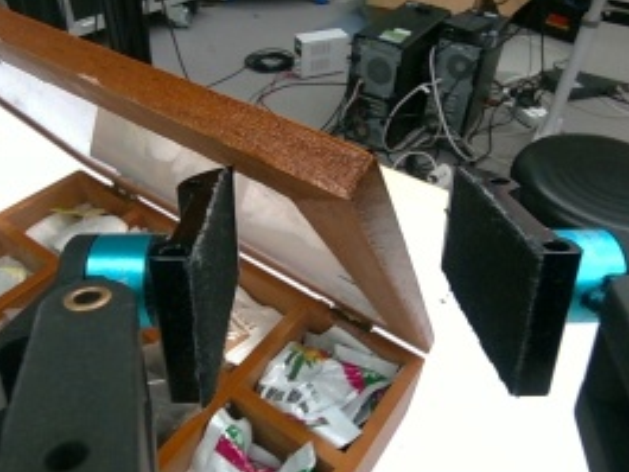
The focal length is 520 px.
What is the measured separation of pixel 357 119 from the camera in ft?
5.631

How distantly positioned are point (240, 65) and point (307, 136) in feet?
7.301

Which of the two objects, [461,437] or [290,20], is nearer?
[461,437]

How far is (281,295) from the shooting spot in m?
0.275

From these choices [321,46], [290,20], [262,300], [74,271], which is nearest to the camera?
[74,271]

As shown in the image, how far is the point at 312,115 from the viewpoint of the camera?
1897 mm

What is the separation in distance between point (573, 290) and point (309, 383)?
17.3 centimetres

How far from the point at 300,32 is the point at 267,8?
363 millimetres

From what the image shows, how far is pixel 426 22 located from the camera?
63.89 inches

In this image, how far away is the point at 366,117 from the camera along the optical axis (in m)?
1.687

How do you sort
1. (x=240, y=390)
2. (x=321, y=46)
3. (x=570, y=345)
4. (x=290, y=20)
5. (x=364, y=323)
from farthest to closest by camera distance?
(x=290, y=20) > (x=321, y=46) > (x=570, y=345) > (x=364, y=323) > (x=240, y=390)

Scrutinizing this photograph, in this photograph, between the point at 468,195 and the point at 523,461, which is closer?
the point at 468,195

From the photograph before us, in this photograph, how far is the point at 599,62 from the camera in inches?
60.58

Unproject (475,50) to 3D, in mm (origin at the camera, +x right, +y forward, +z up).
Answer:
(484, 1560, 557)

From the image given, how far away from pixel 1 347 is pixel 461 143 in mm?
1767

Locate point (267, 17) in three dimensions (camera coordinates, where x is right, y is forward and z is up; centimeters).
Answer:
(-24.3, 262.3, 111.6)

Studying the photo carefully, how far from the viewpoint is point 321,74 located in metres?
2.079

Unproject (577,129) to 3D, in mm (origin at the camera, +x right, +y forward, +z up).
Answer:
(942, 1865, 383)

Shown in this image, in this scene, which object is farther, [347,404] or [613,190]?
[613,190]

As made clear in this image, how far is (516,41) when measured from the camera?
2436 millimetres

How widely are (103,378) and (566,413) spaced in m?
0.297

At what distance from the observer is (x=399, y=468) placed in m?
0.261

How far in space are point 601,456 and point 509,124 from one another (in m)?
1.975
